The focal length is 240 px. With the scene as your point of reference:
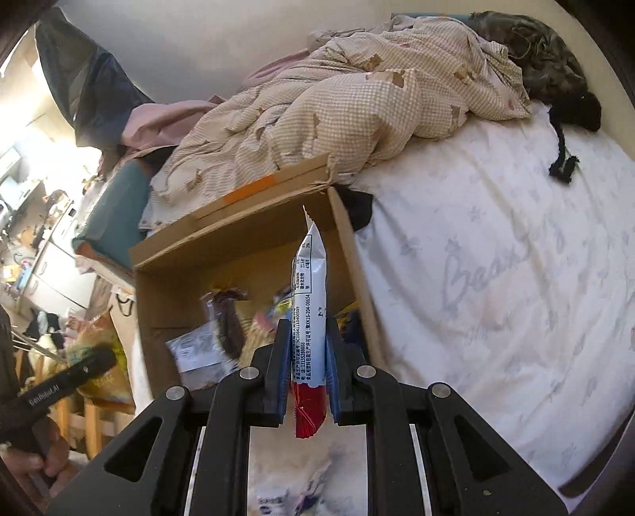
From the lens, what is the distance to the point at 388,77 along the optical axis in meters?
0.300

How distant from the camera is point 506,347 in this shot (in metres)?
0.180

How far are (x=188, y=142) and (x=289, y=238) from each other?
58.2 centimetres

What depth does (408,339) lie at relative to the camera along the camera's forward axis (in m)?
0.245

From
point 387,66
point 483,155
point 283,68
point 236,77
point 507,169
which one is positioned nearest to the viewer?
point 507,169

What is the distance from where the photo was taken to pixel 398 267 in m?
0.294

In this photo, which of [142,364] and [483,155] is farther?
[142,364]

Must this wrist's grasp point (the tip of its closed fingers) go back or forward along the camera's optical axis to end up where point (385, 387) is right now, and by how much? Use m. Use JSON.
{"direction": "back", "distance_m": 0.062}

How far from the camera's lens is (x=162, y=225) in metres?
0.600

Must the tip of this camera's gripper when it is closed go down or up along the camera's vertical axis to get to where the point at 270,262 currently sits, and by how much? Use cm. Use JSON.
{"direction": "up", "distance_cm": 3.8}

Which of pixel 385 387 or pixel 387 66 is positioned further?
pixel 387 66

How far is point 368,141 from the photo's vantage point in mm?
360

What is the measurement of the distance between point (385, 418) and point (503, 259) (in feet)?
0.916

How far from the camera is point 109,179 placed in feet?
2.250

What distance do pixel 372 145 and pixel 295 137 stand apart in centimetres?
14.6

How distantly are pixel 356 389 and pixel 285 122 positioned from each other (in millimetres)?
467

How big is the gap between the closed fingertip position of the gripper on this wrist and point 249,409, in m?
0.069

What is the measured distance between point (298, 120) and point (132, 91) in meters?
0.935

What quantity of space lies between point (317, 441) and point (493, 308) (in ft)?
0.817

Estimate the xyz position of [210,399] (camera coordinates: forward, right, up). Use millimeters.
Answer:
(67, -32, -45)

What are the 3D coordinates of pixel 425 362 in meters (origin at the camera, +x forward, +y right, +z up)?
(0.223, 0.124, -0.104)

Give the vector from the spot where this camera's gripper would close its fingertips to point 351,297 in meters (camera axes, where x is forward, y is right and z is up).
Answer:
(0.151, 0.050, -0.002)

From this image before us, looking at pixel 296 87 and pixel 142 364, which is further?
pixel 296 87

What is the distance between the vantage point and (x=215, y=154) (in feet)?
1.938

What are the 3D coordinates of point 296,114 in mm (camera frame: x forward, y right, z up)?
(396, -21, 279)

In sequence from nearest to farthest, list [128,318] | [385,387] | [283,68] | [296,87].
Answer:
[385,387], [296,87], [283,68], [128,318]

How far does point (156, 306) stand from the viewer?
0.978 feet
